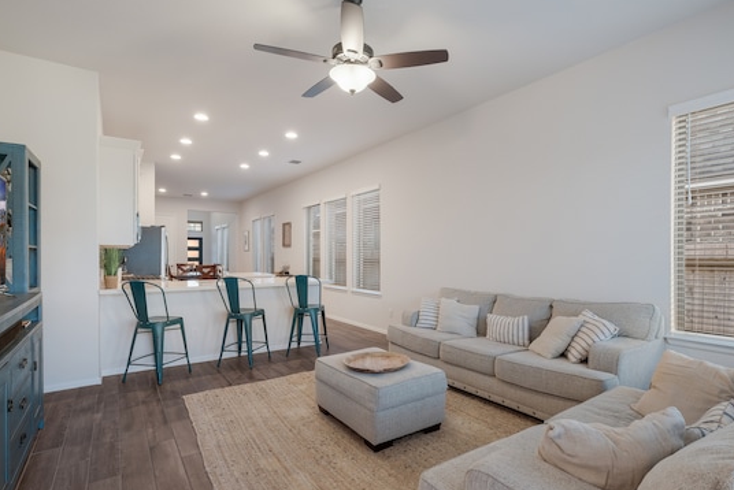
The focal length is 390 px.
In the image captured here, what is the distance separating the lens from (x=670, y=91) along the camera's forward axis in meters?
2.96

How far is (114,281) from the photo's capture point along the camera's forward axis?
14.2 ft

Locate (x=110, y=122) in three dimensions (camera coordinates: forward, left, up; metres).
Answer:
(5.07, 3.23, 1.54)

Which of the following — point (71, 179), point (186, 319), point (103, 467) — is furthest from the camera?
point (186, 319)

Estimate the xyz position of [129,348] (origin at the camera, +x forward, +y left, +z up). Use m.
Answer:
(4.18, 2.53, -1.11)

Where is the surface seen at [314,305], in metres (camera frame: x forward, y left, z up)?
(5.12, 0.69, -0.81)

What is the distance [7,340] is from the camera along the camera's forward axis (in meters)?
2.20

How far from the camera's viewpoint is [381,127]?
5301 mm

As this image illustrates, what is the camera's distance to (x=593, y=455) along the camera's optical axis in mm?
1099

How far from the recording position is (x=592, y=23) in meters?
2.93

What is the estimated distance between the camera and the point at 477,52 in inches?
132

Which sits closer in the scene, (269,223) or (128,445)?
(128,445)

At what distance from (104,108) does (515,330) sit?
16.6 feet

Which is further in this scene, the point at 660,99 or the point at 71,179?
the point at 71,179

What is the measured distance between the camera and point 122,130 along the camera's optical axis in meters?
5.38

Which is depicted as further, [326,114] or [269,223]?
[269,223]

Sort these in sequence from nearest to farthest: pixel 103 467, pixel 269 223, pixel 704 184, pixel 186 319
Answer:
pixel 103 467 < pixel 704 184 < pixel 186 319 < pixel 269 223

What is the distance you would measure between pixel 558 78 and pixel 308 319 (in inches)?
163

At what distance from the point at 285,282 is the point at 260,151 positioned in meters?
2.48

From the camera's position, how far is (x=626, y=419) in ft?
6.12

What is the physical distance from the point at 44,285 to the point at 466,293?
4.04 m

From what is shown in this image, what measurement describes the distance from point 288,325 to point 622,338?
3820mm

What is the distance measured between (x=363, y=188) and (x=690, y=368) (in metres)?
5.14
